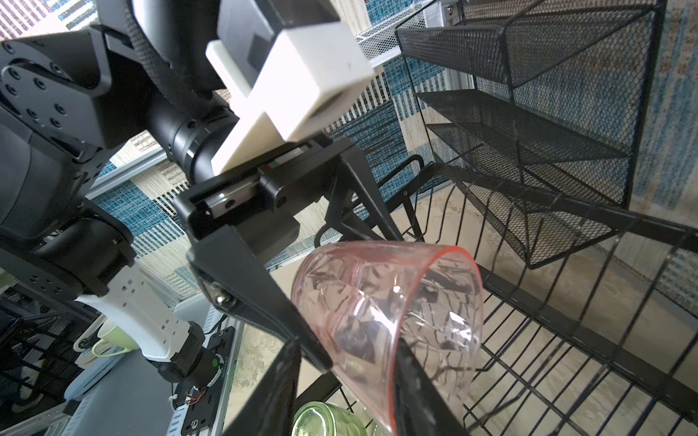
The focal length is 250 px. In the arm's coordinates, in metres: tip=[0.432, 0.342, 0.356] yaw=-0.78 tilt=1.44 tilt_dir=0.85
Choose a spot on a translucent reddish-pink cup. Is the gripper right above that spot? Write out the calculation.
Translucent reddish-pink cup: pixel (374, 293)
Spot straight below the gripper: (348, 363)
Gap right in the picture ≈ 0.018 m
Gap up in the picture ≈ 0.015 m
Picture right, in the arm's axes = (cos(yaw), sin(yaw)) = (cos(-0.78), sin(-0.78)) = (0.711, -0.703)
Picture up, in the arm's axes = (-sin(yaw), cos(yaw)) = (0.703, 0.711)
Move = gap right * picture right + gap up * picture up = 0.018 * (0.711, -0.703) + 0.015 * (0.703, 0.711) = (0.023, -0.002) m
New position = tip + move = (0.432, 0.342) + (0.023, -0.002) = (0.455, 0.340) m
Length of the move = sqrt(0.023^2 + (-0.002)^2) = 0.023 m
Lined up (within 0.02 m)? 0.023 >= 0.02, so no
